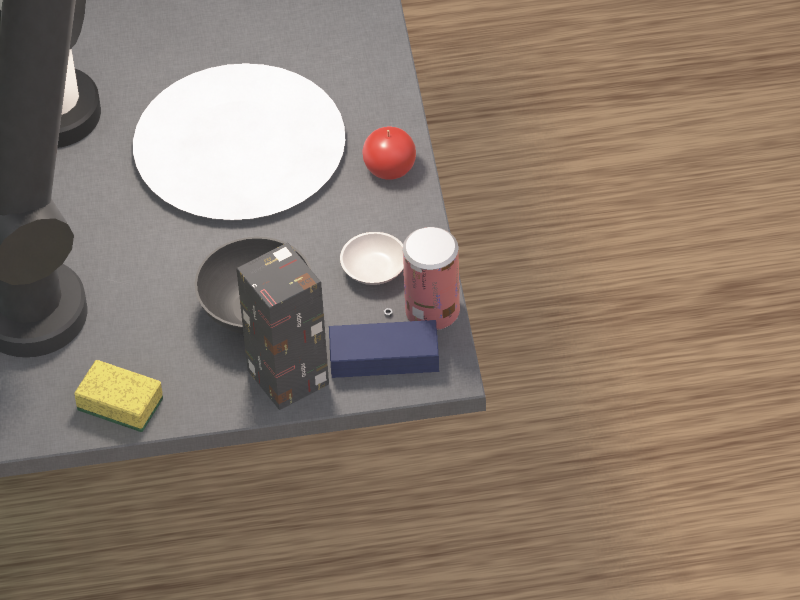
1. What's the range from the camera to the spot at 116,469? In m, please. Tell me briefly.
Maybe 4.38 meters.
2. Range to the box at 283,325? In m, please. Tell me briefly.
Looks like 3.50 meters.
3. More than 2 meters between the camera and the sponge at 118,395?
yes
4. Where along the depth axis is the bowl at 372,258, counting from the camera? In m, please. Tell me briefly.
Looks like 3.75 meters.
